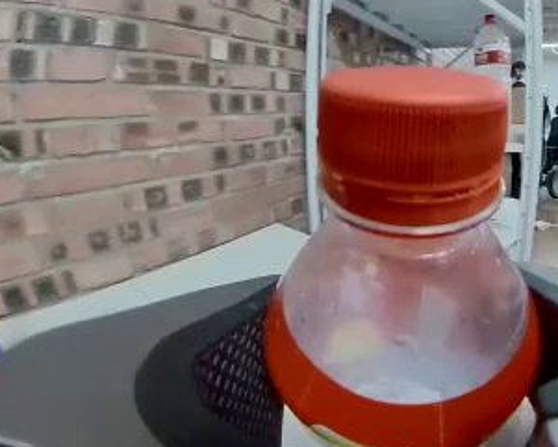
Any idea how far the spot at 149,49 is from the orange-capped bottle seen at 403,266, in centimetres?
approx. 63.1 centimetres
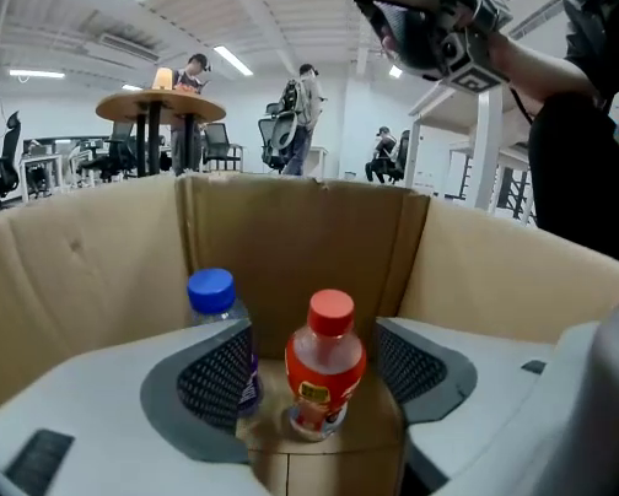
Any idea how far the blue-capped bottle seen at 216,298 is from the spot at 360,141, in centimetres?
approx. 437.2 centimetres
